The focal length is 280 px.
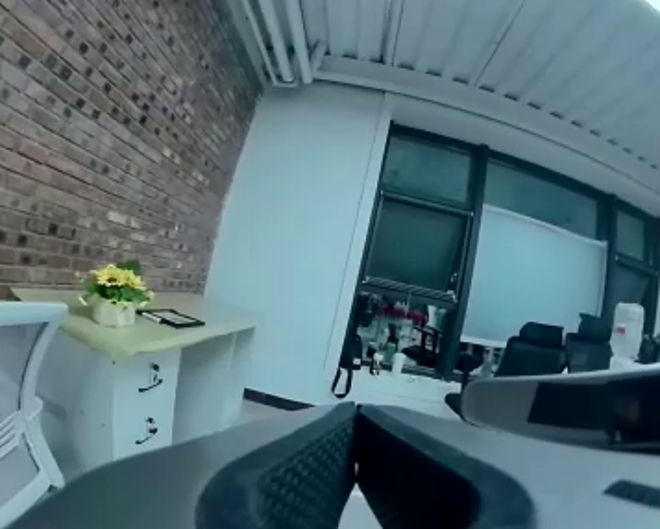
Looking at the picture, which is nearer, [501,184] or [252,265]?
[252,265]

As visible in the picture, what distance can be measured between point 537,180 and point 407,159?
4.704ft

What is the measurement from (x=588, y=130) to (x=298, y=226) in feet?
9.76

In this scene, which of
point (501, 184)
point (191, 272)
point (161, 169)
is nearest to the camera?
point (161, 169)

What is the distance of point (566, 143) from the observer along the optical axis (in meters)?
1.98

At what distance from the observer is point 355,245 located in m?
2.08

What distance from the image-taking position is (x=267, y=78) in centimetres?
223.7

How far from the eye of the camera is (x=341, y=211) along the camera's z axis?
211.6 centimetres

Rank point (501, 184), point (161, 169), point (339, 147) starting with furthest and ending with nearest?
1. point (501, 184)
2. point (339, 147)
3. point (161, 169)

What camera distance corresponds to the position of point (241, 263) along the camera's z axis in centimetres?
211.2

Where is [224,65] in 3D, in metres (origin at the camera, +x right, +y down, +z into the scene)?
(-0.728, -1.341, 1.614)

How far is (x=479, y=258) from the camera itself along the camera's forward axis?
7.684 feet

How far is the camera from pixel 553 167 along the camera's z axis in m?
2.32

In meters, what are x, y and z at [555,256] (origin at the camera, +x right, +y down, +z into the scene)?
(2.261, -0.089, 2.314)

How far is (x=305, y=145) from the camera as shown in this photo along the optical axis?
85.93 inches

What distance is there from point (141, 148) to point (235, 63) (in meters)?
1.06

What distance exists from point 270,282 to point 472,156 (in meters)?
2.23

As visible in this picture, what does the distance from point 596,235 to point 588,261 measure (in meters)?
0.36

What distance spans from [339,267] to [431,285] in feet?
3.01

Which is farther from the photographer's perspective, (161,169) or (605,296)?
(605,296)

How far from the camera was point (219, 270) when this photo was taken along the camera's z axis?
2.12 meters

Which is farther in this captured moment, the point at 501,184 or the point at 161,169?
the point at 501,184

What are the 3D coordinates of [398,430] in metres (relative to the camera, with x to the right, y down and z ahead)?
(0.022, 0.055, 0.082)
